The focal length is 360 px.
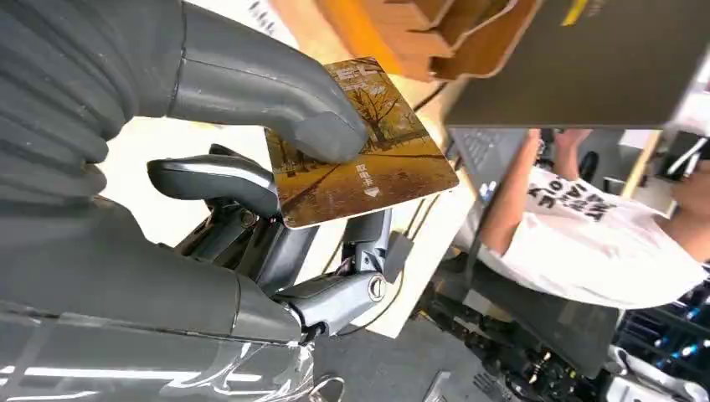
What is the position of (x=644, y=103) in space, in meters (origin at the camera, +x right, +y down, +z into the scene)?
(0.242, -0.084, 0.301)

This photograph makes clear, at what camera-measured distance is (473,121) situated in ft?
1.502

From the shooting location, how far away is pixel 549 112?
370mm

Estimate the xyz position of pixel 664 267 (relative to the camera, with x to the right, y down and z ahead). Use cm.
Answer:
(60.8, 12.6, 70.6)

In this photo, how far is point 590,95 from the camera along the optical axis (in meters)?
0.341

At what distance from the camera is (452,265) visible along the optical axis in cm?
100.6

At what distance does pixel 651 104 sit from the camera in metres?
0.296

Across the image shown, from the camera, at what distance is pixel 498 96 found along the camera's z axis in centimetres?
43.9

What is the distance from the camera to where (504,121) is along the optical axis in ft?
1.365

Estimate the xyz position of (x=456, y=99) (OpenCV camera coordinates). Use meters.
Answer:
(0.140, -0.145, 0.503)

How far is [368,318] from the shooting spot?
56.7cm

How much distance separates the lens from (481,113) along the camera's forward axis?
45.2 cm
